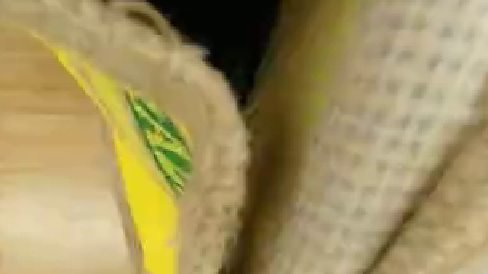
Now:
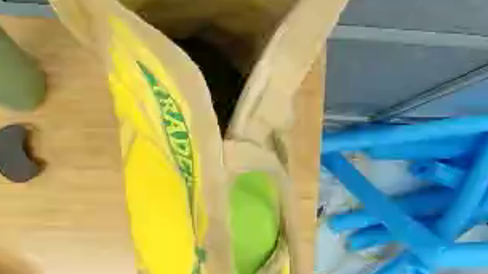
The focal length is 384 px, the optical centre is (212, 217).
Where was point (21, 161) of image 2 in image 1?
out of view
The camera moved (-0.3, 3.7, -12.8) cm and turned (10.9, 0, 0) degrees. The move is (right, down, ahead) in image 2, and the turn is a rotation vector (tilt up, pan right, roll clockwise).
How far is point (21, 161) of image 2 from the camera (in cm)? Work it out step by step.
Match in image 1: out of view, so can't triangulate
Depth ≈ 50.4 cm
